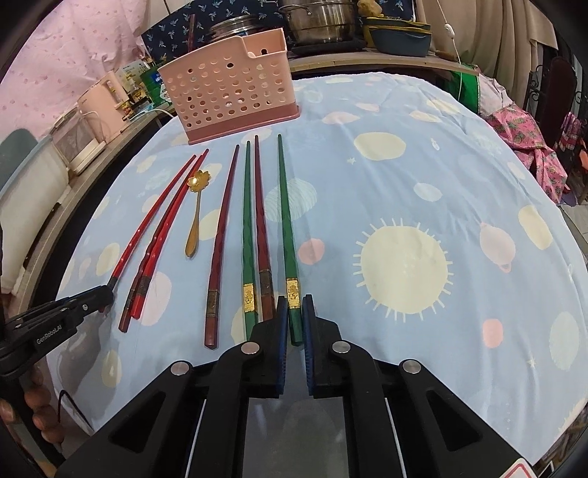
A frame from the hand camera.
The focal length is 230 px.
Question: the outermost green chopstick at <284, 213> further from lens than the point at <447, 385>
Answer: Yes

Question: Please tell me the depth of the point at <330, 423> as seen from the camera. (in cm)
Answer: I'd estimate 9.0cm.

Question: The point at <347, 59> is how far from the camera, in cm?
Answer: 47.0cm, roughly.

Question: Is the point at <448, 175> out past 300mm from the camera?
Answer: No

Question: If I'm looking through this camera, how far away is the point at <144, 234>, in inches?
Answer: It's 8.3in away.

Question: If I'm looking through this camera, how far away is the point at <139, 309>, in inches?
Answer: Roughly 6.0in from the viewpoint.

